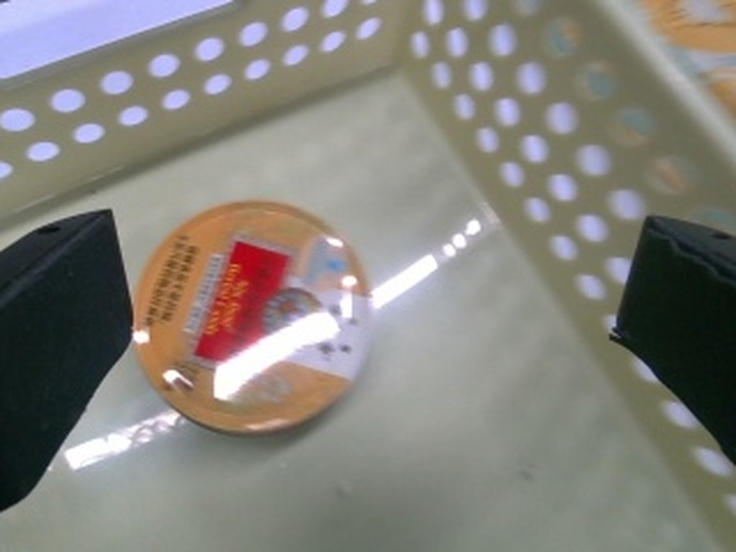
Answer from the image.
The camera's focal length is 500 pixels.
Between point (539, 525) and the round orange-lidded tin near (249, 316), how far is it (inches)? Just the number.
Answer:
4.4
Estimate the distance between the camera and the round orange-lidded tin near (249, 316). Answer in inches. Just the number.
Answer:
5.6
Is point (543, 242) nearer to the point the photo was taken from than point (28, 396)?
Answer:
no
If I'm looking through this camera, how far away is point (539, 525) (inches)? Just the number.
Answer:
6.2
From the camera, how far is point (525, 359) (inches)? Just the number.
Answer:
6.9
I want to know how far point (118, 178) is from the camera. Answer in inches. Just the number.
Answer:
6.8
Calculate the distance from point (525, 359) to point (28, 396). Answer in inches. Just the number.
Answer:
5.9
